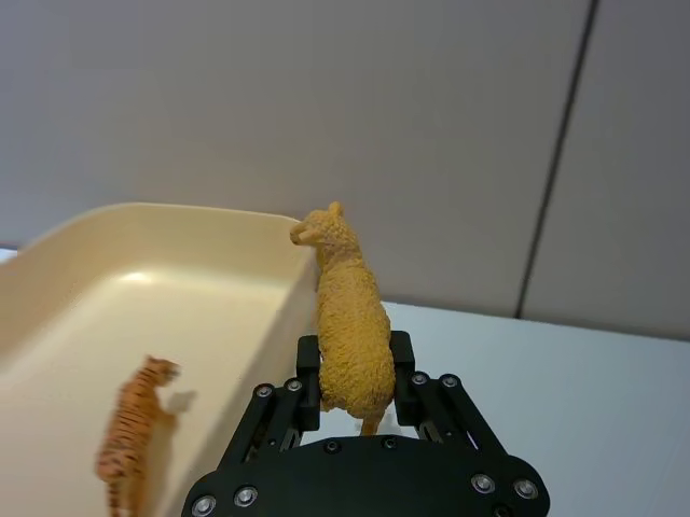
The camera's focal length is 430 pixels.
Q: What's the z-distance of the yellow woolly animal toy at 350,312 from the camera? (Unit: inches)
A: Somewhere near 6.5 in.
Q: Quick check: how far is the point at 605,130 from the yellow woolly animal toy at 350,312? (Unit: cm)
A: They're about 21.7 cm apart.
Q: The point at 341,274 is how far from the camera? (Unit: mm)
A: 175 mm from the camera.
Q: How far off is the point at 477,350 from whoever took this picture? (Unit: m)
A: 0.348 m.
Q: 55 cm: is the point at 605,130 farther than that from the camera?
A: No.
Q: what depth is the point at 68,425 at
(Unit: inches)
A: I'd estimate 12.5 in.
